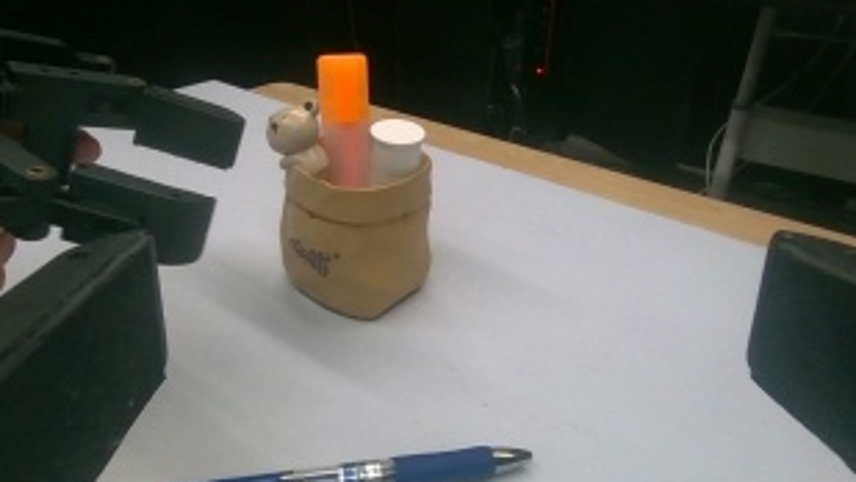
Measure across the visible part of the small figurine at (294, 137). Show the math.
Actual size ≈ 2.9 cm
Edge pixels: (289, 110), (301, 167)
Size in the image = √((301 - 289)² + (167 - 110)²) = 58 px
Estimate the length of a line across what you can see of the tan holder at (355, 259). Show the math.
Actual size ≈ 7.9 cm
Edge pixels: (281, 238), (428, 238)
Size in the image = 428 - 281 = 147 px
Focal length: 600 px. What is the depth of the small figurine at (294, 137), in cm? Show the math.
Distance = focal length · actual size / size in the image = 600 · 2.9 / 58 = 30.0 cm
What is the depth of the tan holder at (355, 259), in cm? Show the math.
Distance = focal length · actual size / size in the image = 600 · 7.9 / 147 = 32.2 cm
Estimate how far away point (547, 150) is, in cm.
217.1
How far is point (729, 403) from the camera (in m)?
0.265
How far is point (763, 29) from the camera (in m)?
1.409
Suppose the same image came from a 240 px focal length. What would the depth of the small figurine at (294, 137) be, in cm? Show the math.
Distance = focal length · actual size / size in the image = 240 · 2.9 / 58 = 12.0 cm
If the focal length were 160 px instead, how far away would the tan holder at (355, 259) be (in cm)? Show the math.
Distance = focal length · actual size / size in the image = 160 · 7.9 / 147 = 8.6 cm
